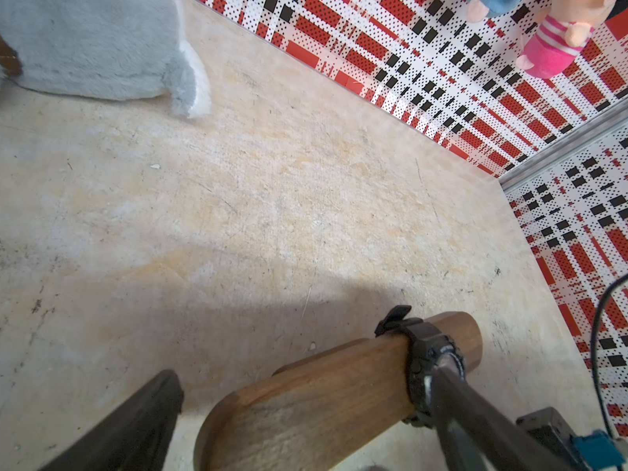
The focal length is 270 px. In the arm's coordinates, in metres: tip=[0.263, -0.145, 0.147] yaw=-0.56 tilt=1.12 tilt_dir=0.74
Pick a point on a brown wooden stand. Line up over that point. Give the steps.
Brown wooden stand: at (298, 420)
Where the gripper would land: (253, 393)
Offset right in the image ≈ 0.026 m
Offset up in the image ≈ -0.011 m
Image right, in the arm's axes = (cos(yaw), sin(yaw)) = (cos(-0.56), sin(-0.56)) = (0.847, -0.531)
Image up, in the arm's axes = (-sin(yaw), cos(yaw)) = (0.531, 0.847)
Move = offset right · image right + offset up · image up = 0.026 · (0.847, -0.531) + (-0.011) · (0.531, 0.847) = (0.016, -0.023) m
Goal = tip + move = (0.263, -0.145) + (0.016, -0.023) = (0.279, -0.168) m
Length of the move = √(0.016² + (-0.023)²) = 0.028 m
Lined up before the move (within 0.02 m)? 0.028 ≥ 0.02, so no
